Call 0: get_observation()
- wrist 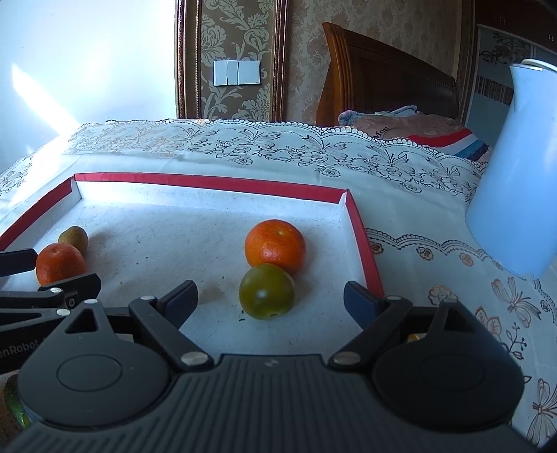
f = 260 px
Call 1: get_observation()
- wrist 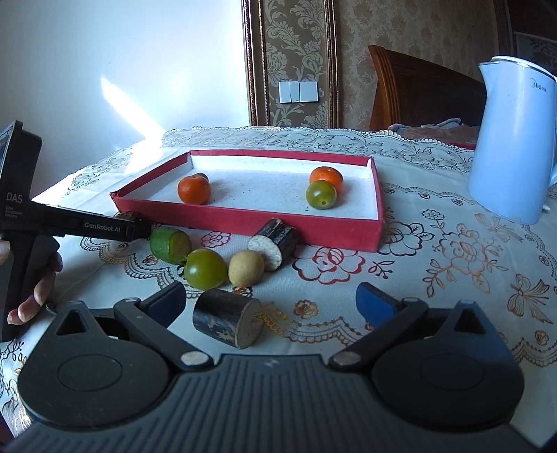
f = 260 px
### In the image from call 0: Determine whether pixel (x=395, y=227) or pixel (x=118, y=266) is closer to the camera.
Pixel (x=118, y=266) is in front.

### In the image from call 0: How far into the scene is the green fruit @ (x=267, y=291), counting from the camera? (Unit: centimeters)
The camera is 14.1 centimeters from the green fruit @ (x=267, y=291).

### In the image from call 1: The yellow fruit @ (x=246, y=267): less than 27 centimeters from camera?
yep

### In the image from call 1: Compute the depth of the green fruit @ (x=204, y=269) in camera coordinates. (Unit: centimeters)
About 18.9 centimeters.

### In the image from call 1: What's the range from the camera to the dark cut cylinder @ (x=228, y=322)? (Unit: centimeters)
Around 12.4 centimeters.

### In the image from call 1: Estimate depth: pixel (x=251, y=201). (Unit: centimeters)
Estimated at 32.7 centimeters.

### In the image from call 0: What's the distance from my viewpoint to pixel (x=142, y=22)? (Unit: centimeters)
Close to 55.4 centimeters.

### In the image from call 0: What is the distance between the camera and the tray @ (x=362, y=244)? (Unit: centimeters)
About 17.7 centimeters from the camera.

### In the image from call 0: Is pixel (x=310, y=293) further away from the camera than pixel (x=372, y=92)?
nope

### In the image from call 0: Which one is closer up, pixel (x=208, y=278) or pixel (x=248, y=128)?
Pixel (x=208, y=278).

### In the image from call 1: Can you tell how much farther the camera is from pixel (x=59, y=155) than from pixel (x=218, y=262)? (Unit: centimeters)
Pixel (x=59, y=155) sits 60.2 centimeters further back.

